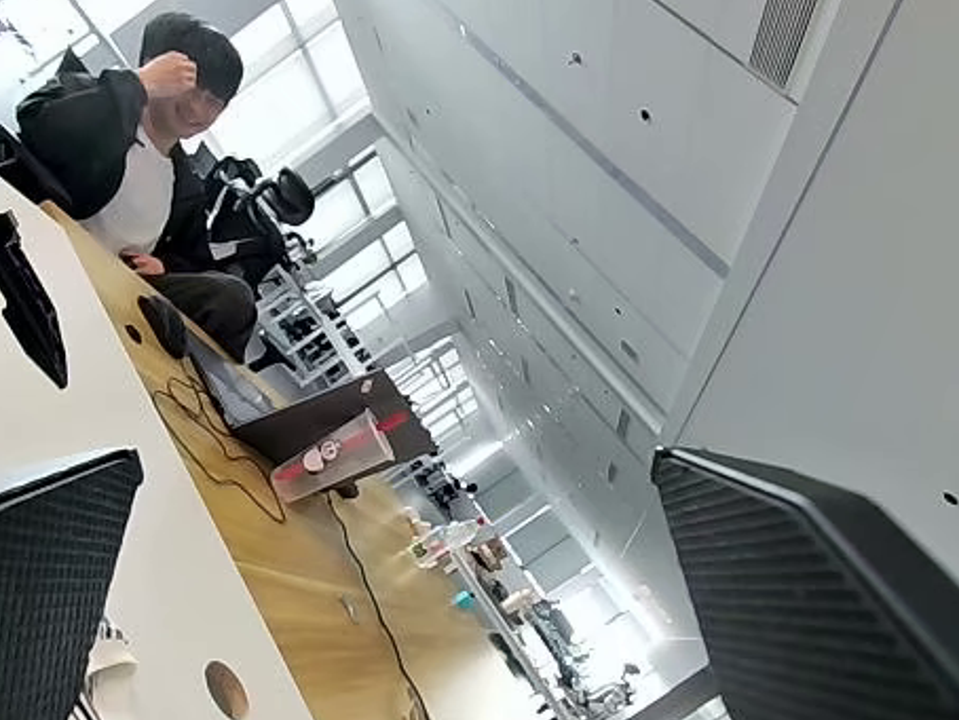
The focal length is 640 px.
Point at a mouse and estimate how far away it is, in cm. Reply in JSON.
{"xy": [172, 334], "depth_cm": 87.2}
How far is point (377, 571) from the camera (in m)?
1.14
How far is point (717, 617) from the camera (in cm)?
8.3
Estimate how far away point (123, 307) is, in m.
0.82
